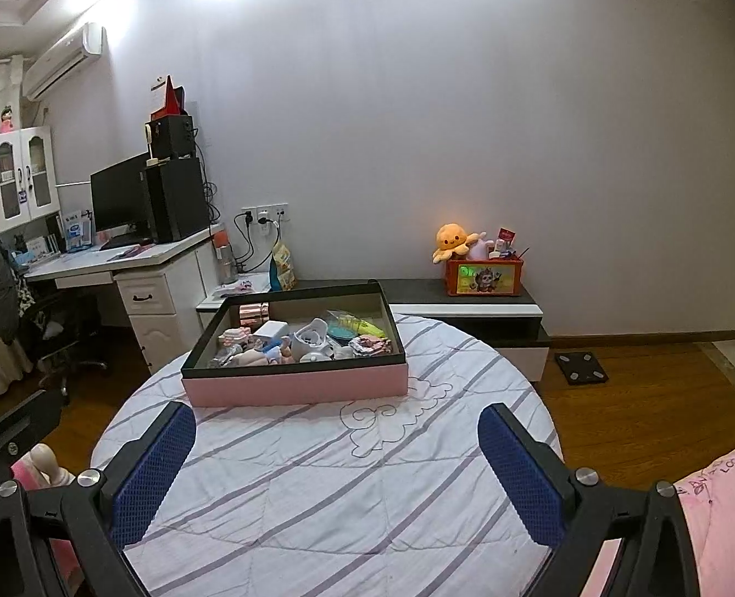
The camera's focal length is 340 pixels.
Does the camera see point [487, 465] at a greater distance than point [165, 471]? yes
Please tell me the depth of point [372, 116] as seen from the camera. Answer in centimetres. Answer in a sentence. It's 134 cm away.
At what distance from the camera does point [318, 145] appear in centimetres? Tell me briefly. Maybe 141 cm.
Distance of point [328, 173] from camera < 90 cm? no
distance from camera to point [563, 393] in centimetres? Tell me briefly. Estimated at 131 cm.
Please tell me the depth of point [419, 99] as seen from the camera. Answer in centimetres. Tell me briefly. Roughly 129 cm.
